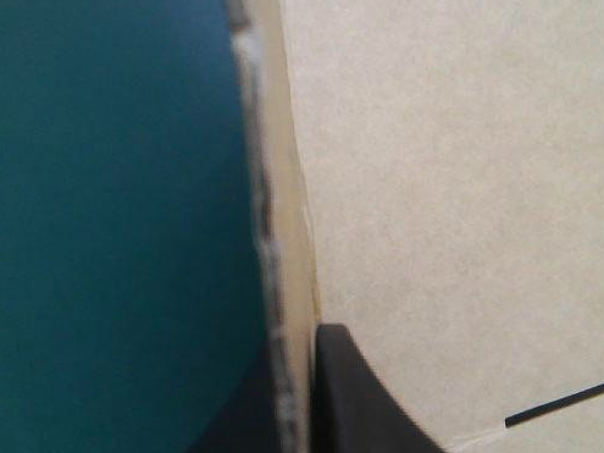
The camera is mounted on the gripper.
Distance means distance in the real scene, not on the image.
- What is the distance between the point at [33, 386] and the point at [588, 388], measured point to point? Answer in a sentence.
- The point at [588, 388] lies at a distance from the point at [33, 386] of about 0.222 m.
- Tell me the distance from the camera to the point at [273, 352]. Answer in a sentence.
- The picture puts the point at [273, 352] at a depth of 0.103 m.
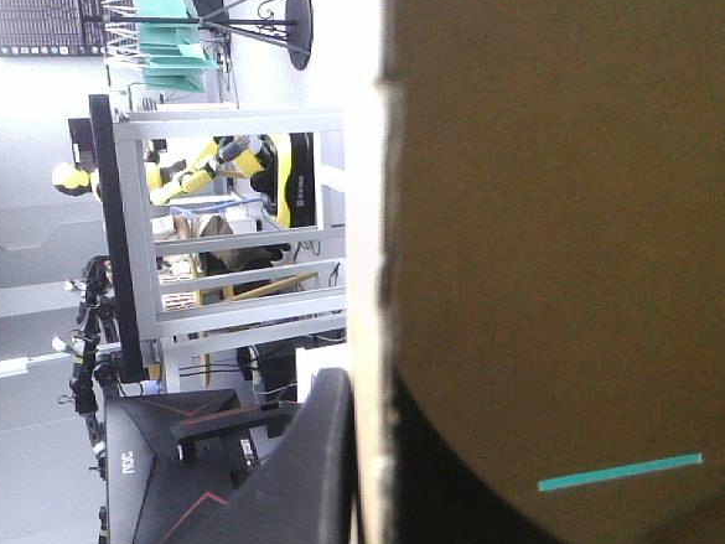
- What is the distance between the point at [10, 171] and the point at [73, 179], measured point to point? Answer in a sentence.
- The point at [73, 179] lies at a distance from the point at [10, 171] of about 1.139 m.
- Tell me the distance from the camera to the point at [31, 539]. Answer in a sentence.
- The picture puts the point at [31, 539] at a depth of 2.928 m.
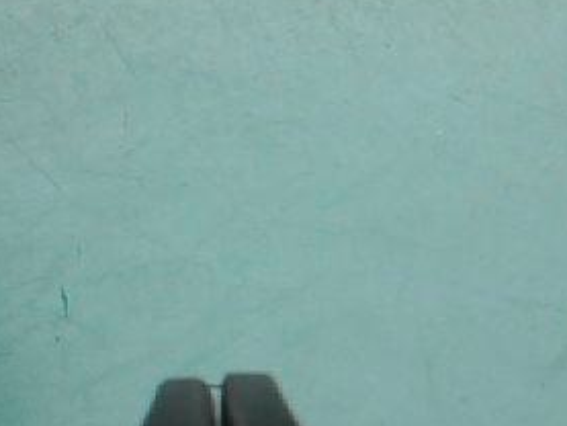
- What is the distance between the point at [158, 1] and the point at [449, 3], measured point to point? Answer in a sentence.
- The point at [449, 3] lies at a distance from the point at [158, 1] of about 0.102 m.
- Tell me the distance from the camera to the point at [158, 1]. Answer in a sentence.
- The picture puts the point at [158, 1] at a depth of 0.348 m.
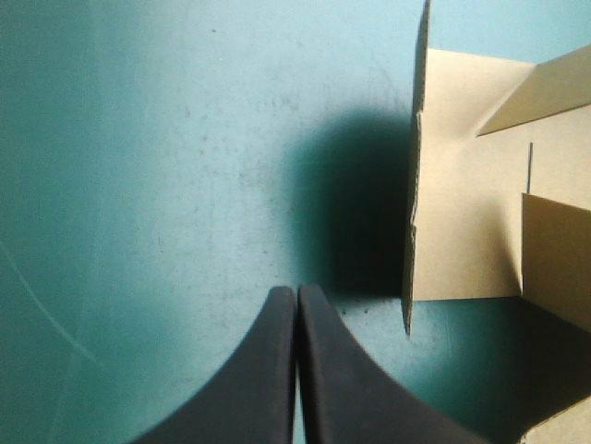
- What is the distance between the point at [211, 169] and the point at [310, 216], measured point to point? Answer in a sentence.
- The point at [310, 216] lies at a distance from the point at [211, 169] of about 0.078 m.
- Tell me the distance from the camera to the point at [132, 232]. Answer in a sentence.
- The picture puts the point at [132, 232] at a depth of 0.284 m.
